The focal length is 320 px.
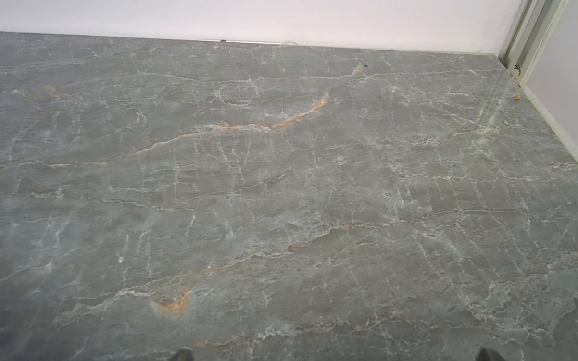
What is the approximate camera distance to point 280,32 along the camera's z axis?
1.336 ft

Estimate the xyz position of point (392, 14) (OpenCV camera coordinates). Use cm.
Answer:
(12.6, -18.7, 38.1)

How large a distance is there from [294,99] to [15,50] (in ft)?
1.005

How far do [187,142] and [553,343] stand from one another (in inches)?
10.97

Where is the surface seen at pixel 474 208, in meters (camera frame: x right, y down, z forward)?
(0.135, 0.019, 0.219)

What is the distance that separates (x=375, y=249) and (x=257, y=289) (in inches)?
3.00

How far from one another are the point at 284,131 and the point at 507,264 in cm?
19.2

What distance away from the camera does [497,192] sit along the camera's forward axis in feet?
0.745

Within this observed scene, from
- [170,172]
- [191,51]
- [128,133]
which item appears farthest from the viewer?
[191,51]

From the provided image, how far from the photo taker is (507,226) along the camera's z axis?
207 millimetres

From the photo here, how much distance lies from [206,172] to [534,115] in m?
0.311

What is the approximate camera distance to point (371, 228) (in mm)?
212

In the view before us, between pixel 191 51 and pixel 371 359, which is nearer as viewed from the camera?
pixel 371 359

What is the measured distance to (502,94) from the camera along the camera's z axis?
31.6 cm

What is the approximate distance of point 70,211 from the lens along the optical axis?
0.234 metres

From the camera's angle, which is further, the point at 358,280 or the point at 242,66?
the point at 242,66

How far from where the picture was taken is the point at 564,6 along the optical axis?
335 mm

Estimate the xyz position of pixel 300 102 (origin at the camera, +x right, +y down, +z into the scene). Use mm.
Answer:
(13, -70, 314)

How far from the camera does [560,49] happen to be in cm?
33.6

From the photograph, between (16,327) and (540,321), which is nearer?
(540,321)

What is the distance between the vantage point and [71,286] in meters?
0.197

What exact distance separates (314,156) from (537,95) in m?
0.283

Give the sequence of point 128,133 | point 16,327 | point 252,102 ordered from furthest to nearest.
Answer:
point 252,102 > point 128,133 > point 16,327
